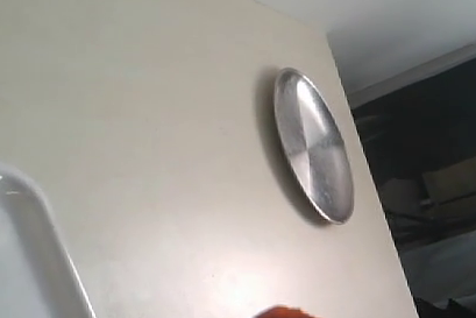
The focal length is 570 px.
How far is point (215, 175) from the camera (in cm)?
50.2
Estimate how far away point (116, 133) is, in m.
0.406
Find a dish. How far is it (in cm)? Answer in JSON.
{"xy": [315, 146], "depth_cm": 72.0}
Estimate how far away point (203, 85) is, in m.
0.528
